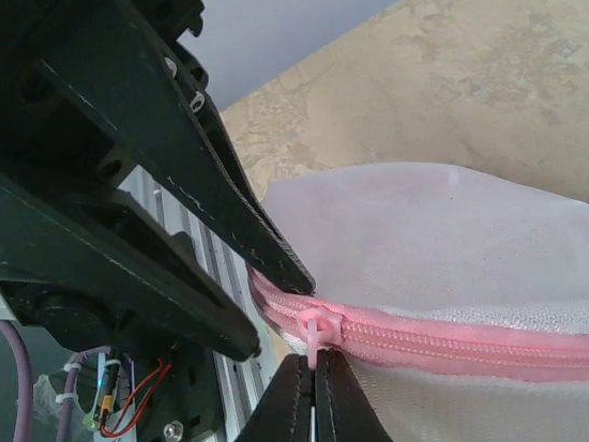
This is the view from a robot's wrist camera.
Please tell me the depth of the spot at (29,32) as seen from the camera. Use cm. Answer in JSON. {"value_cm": 8.3}
Of the two, the spot at (528,12) and the spot at (58,16), which is closest to the camera? Answer in JSON. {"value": "spot at (58,16)"}
whats closer to the camera the spot at (245,77) or the spot at (486,118)
Answer in JSON. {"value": "spot at (486,118)"}
What's the length of the vector from the spot at (245,77) to the spot at (528,12) in cm? Answer in JSON. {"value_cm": 33.0}
